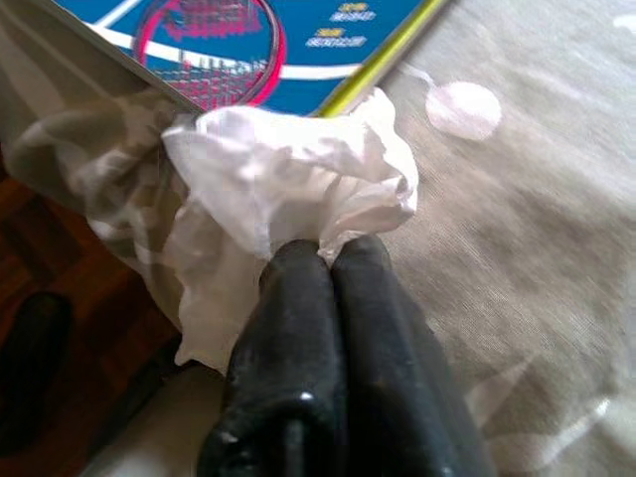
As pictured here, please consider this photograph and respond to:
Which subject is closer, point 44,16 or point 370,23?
point 370,23

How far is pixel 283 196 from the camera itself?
0.096 metres

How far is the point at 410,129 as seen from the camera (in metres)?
0.117

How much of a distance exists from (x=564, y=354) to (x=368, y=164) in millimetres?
71

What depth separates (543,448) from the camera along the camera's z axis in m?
0.102

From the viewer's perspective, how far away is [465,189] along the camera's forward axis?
11.1 centimetres

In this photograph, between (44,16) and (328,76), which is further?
(44,16)

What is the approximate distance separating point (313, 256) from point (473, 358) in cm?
5.2

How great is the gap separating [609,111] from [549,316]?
63 mm

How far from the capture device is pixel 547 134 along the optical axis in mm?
114

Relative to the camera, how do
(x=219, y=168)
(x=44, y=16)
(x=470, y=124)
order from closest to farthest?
1. (x=219, y=168)
2. (x=470, y=124)
3. (x=44, y=16)

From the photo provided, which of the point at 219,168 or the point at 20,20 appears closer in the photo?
the point at 219,168

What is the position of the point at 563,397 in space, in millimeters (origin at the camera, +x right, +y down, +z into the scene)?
(64, 42, 102)

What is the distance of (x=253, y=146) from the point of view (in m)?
0.097

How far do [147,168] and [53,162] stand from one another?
0.161 feet

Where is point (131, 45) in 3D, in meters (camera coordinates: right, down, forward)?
(-0.054, -0.055, 0.115)

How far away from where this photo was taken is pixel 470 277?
107 mm

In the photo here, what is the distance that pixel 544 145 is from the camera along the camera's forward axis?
113mm

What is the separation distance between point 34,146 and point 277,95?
107 millimetres

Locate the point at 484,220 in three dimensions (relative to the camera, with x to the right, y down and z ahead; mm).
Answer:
(46, -4, 109)

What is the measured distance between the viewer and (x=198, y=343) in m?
0.119

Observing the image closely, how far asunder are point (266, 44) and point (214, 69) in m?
0.016

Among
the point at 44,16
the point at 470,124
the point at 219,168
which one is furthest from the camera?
the point at 44,16
